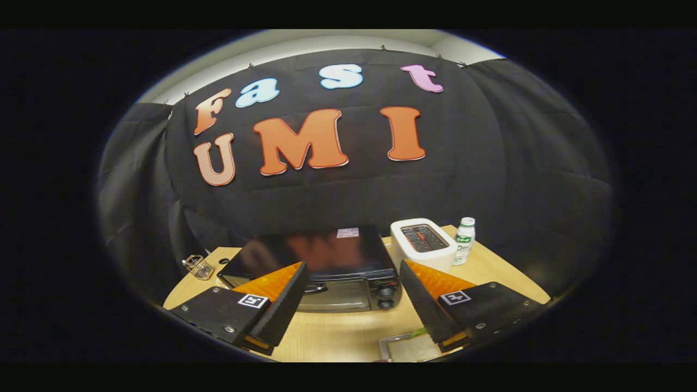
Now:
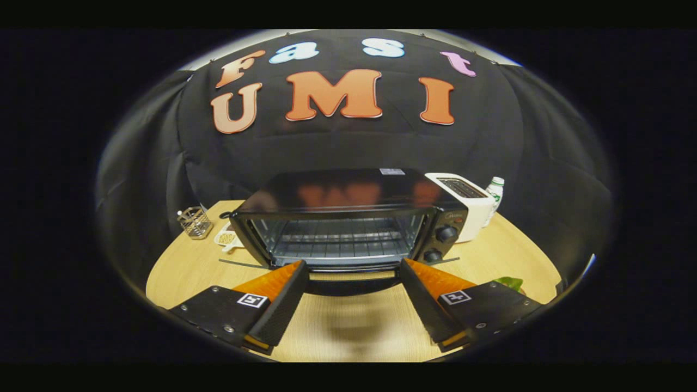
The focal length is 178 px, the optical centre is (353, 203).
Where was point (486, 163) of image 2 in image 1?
[468, 191]
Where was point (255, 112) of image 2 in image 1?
[233, 166]
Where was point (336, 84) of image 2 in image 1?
[299, 131]
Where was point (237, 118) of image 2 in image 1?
[220, 171]
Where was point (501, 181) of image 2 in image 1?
[470, 221]
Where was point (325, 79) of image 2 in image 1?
[288, 127]
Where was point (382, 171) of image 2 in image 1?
[339, 233]
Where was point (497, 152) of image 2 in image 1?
[479, 174]
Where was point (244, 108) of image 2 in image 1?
[223, 161]
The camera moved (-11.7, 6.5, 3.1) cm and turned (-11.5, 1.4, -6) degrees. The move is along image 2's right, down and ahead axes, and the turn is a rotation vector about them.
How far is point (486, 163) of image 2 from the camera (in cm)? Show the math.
Same point in image 1: (468, 191)
Lens distortion: too large to triangulate
Depth ≈ 69.7 cm
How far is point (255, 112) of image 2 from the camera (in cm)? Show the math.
Same point in image 1: (233, 166)
Lens distortion: too large to triangulate
Depth ≈ 59.0 cm
